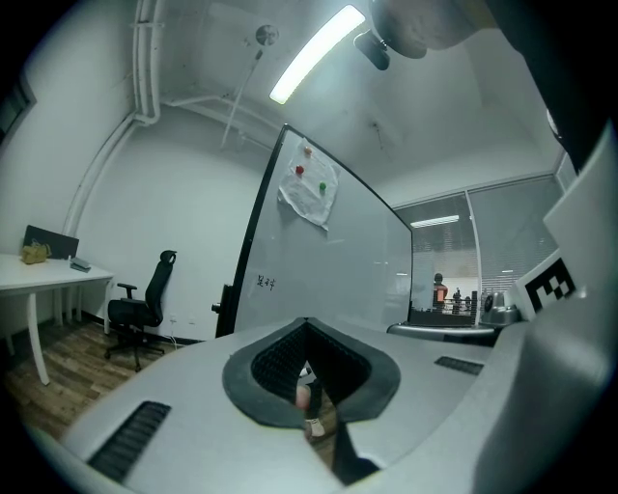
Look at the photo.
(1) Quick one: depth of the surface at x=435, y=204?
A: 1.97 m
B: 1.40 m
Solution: B
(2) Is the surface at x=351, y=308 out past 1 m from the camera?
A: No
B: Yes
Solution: A
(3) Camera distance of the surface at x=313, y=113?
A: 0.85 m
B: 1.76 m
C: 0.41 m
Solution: B
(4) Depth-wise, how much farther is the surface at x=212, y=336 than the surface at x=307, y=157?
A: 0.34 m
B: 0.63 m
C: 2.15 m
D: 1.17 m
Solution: D
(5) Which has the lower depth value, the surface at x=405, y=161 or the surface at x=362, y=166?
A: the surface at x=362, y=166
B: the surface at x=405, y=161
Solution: B
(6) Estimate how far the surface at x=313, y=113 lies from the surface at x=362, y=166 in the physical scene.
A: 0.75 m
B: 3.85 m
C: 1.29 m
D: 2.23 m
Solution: C
